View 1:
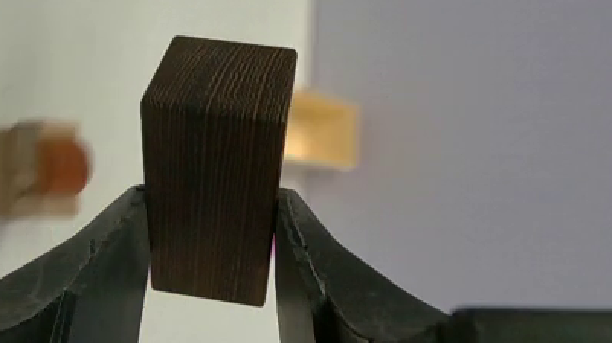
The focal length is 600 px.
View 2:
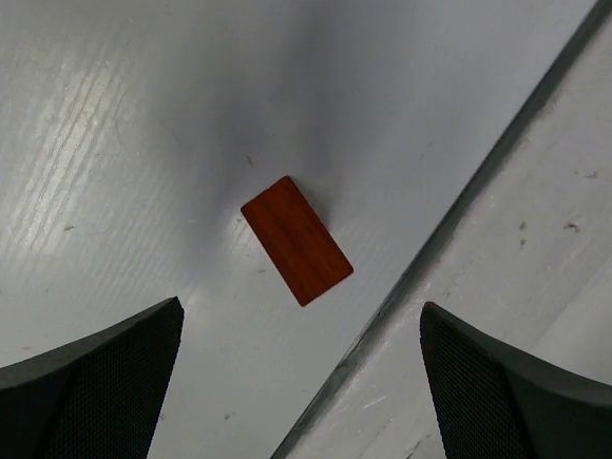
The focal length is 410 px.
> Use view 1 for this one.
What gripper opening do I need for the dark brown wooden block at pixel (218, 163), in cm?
2.9cm
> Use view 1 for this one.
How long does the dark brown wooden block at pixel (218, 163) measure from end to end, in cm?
6.4cm
